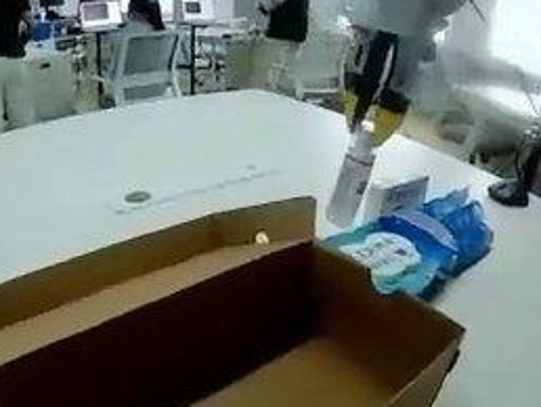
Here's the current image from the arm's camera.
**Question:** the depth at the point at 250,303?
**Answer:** Somewhere near 34.1 centimeters.

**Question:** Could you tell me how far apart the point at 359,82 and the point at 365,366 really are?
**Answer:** I get 28.0 centimeters.

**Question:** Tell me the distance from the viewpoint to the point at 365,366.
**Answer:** 34.9 centimeters.

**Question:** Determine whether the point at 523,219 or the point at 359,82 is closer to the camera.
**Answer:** Looks like the point at 359,82.

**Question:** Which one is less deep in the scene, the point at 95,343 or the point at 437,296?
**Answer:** It's the point at 95,343.

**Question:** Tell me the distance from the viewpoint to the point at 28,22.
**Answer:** Estimated at 232.1 centimeters.

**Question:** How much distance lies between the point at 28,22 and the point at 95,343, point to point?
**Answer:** It comes to 278.8 centimeters.

